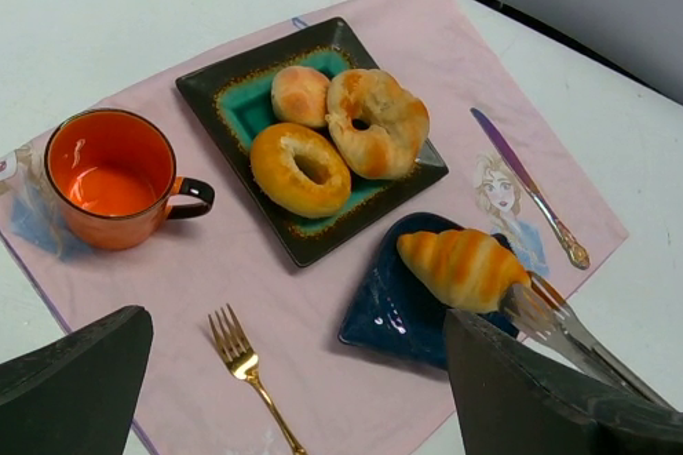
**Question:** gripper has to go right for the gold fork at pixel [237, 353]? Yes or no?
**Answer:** no

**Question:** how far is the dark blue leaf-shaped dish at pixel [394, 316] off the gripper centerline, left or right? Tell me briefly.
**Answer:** 3.0 inches to the right, more or less.

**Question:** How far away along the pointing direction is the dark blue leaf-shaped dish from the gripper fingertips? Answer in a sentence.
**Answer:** I'd say 7.5 inches.

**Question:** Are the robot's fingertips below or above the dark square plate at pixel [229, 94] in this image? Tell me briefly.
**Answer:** In the image, the robot's fingertips are below the dark square plate at pixel [229, 94].

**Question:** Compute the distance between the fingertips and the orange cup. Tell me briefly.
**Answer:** Around 14.1 inches to the orange cup.

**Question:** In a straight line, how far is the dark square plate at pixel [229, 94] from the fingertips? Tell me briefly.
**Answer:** Estimated at 15.9 inches.

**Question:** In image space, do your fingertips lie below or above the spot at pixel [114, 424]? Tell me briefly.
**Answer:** In the camera image, the fingertips are above the spot at pixel [114, 424].

